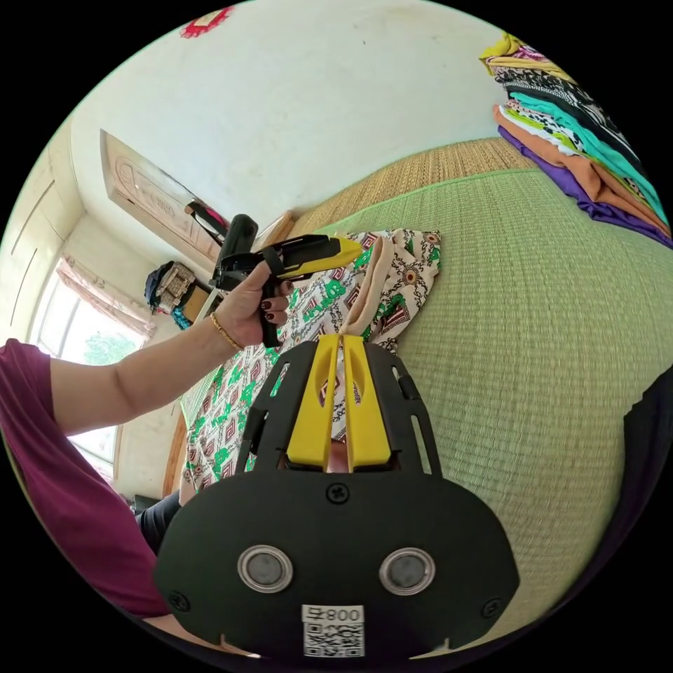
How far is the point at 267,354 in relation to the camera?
0.403 meters

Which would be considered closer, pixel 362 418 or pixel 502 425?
pixel 362 418

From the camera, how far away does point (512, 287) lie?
0.150 m

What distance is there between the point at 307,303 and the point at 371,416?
0.341 metres

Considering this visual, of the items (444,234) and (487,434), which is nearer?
(487,434)

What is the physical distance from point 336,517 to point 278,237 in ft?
3.038

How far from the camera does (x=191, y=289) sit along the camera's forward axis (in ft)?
6.584

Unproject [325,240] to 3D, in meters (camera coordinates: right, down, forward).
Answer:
(-0.013, -0.106, 0.192)

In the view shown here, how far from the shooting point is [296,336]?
0.361 metres

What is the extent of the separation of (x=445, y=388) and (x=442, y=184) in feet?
1.276

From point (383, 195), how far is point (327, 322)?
1.182 feet

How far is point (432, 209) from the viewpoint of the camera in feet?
0.894

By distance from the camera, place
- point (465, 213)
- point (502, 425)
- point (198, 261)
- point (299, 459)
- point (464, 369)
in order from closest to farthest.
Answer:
point (299, 459), point (502, 425), point (464, 369), point (465, 213), point (198, 261)

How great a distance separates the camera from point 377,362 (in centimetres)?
9.6

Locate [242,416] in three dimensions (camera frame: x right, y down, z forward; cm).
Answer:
(-19.6, 15.2, 35.7)

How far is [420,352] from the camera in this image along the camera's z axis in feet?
0.638

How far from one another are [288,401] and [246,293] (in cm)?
16.9

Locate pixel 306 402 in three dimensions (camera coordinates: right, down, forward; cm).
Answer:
(-1.3, 2.5, 7.7)

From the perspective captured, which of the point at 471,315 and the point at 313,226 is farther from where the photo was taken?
the point at 313,226

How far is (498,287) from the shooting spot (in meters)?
0.161

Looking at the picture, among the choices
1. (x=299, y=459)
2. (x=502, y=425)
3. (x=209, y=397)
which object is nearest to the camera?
(x=299, y=459)

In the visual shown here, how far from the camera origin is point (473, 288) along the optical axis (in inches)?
7.10

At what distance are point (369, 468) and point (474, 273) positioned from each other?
228 millimetres
